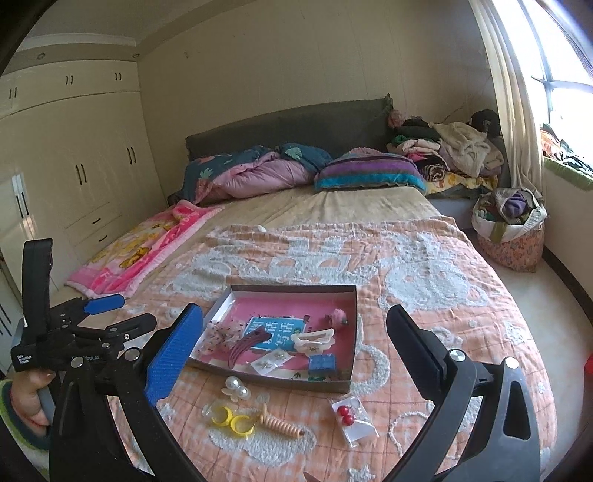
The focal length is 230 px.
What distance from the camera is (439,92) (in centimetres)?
148.3

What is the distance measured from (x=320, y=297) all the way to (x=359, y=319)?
0.10 m

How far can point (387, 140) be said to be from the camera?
1.76 m

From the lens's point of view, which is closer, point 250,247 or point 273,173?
point 250,247

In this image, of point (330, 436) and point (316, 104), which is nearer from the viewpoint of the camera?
point (330, 436)

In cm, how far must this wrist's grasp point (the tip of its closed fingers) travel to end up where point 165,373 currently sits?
8.2

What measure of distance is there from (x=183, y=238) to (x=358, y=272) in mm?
816

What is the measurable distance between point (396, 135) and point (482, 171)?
75.6cm

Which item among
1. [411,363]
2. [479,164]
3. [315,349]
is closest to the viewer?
[411,363]

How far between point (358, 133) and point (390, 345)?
1902 millimetres

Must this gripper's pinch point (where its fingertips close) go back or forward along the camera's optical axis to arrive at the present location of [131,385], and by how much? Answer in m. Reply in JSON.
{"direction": "back", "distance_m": 0.081}

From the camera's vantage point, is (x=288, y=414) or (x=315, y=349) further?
(x=315, y=349)

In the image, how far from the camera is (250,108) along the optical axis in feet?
6.70

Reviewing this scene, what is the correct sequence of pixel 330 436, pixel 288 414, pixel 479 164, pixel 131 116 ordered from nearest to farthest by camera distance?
pixel 330 436 < pixel 288 414 < pixel 479 164 < pixel 131 116

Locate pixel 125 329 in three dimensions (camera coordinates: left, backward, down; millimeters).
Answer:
(143, -143, 72)

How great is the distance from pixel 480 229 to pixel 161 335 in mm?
1595

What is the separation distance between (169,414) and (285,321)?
11.76 inches

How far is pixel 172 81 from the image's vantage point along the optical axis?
194.2 centimetres

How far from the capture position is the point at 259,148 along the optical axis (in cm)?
151.5

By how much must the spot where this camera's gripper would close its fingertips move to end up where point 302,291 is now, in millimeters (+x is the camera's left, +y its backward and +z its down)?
(-16, -361, 68)

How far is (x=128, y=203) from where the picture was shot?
2133mm

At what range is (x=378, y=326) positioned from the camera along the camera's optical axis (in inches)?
15.01

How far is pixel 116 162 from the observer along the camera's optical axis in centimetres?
189.3

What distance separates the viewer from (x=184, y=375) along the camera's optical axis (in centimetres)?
33.8

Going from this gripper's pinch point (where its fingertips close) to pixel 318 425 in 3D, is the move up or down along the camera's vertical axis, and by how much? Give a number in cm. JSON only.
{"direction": "down", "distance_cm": 21.9}

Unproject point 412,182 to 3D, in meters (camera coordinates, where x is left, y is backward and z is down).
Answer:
(-0.651, -1.110, -0.337)

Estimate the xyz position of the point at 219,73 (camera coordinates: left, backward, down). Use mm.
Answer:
(829, -1881, -1869)
